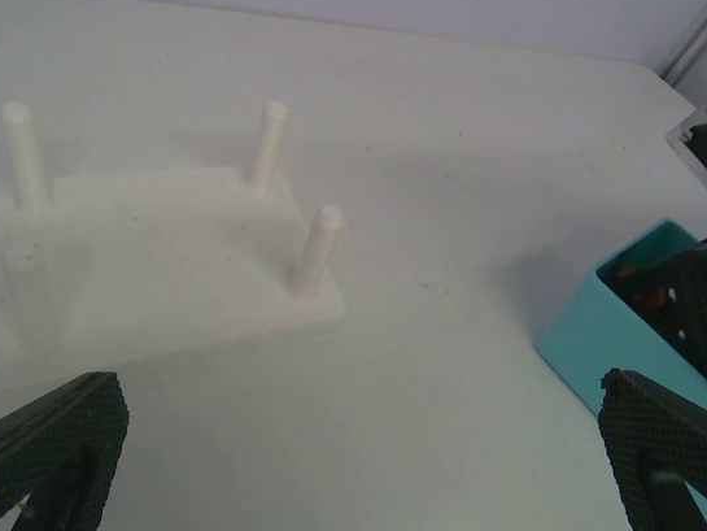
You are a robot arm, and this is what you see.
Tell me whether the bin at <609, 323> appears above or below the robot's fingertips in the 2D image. above
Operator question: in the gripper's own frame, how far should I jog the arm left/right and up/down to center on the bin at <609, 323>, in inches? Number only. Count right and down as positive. +5.0, +3.2
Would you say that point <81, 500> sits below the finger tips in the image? yes
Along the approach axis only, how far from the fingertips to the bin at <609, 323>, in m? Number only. 0.137
